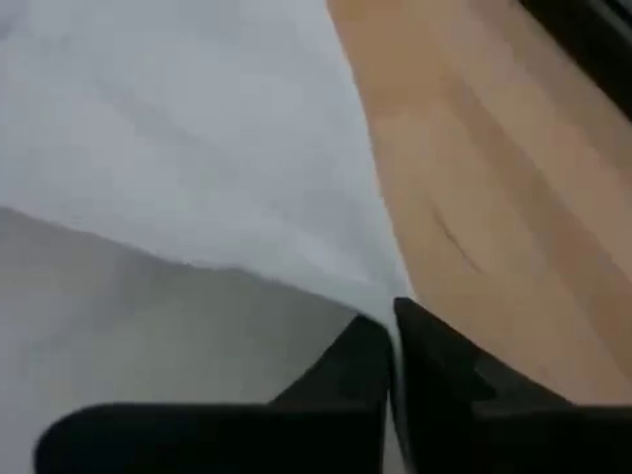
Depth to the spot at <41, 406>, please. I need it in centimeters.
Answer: 11.0 centimeters
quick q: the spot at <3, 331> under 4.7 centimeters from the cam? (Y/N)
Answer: N
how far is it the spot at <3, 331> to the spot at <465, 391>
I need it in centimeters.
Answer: 11.8 centimeters
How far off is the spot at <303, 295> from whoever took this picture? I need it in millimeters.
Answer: 125 millimeters
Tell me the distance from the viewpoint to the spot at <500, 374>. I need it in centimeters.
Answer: 6.4 centimeters
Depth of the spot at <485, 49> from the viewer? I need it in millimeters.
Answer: 171 millimeters
